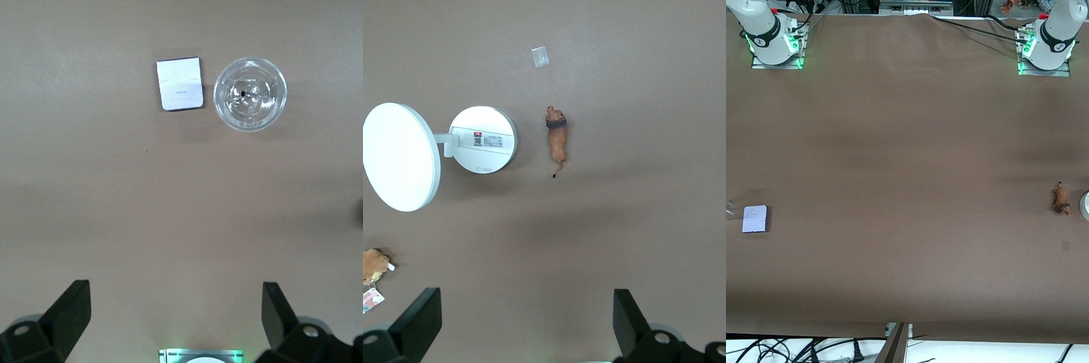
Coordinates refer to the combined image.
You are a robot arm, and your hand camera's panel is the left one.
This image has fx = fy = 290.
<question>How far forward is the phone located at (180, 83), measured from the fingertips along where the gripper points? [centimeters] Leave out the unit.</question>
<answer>38.3</answer>
